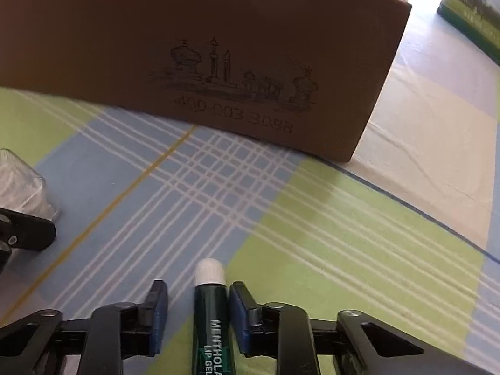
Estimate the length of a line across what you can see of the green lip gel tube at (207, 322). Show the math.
Real size ~ 1.3 cm
Edge pixels: (193, 323), (229, 322)
Apparent size = sqrt((229 - 193)**2 + (323 - 322)**2) = 36 px
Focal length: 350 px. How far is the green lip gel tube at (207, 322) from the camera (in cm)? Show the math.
Depth = focal length * real size / apparent size = 350 * 1.3 / 36 = 12.6 cm
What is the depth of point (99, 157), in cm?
22.7
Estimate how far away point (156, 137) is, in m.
0.24
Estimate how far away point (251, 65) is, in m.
0.18
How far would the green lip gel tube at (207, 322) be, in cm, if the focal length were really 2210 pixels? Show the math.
Depth = focal length * real size / apparent size = 2210 * 1.3 / 36 = 79.8 cm
